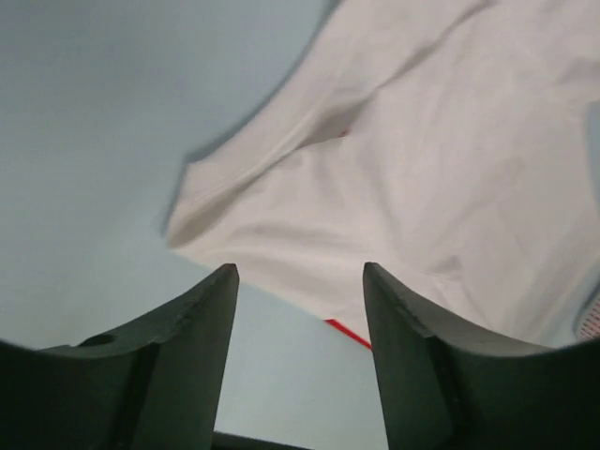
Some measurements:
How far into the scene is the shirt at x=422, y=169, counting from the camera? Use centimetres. 31.4cm
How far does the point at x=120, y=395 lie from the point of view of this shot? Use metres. 0.056m
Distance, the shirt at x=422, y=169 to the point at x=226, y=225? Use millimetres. 175mm
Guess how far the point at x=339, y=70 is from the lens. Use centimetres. 24.4cm
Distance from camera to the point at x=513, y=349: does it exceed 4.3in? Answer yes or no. no
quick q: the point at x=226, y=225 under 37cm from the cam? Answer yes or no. yes
